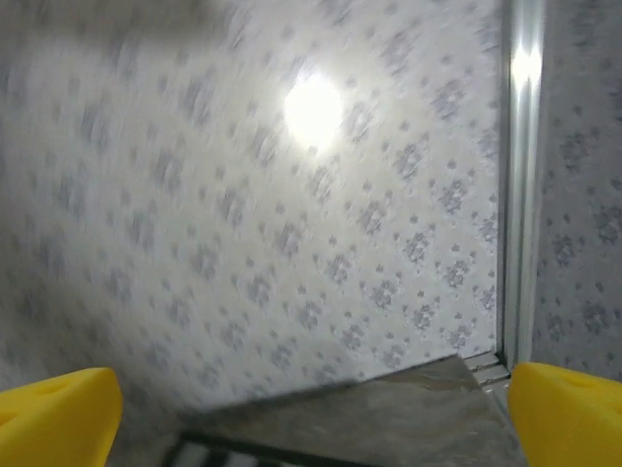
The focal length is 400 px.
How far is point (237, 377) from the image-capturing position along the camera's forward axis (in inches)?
24.40

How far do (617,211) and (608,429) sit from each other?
424 millimetres

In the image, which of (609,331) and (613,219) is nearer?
(613,219)

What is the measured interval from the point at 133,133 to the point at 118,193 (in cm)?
7.6

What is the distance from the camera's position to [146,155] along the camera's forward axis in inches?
17.80

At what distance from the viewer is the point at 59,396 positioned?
76mm

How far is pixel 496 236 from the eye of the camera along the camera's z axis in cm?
58.1

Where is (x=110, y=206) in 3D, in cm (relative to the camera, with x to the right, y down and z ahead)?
(-23.9, -3.3, 47.1)

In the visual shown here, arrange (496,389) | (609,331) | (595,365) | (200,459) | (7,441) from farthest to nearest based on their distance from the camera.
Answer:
(496,389) > (200,459) > (595,365) > (609,331) > (7,441)

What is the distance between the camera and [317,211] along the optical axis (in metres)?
0.518

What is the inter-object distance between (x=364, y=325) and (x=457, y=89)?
359mm

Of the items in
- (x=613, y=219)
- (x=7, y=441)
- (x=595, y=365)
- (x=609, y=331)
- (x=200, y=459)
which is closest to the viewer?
(x=7, y=441)

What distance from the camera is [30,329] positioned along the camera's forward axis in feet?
1.723

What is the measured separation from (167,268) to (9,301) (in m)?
0.203

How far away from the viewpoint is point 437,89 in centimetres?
47.2

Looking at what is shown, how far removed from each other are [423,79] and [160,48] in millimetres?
294

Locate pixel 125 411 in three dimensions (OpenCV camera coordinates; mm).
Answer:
(-292, 280, 614)

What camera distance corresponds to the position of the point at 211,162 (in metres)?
0.467

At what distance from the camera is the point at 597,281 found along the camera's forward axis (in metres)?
0.448

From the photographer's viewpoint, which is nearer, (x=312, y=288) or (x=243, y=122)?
(x=243, y=122)

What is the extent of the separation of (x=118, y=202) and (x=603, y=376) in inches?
24.78

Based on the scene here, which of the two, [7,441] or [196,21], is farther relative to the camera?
[196,21]

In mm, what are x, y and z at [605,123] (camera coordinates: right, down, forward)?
(285, -107, 380)
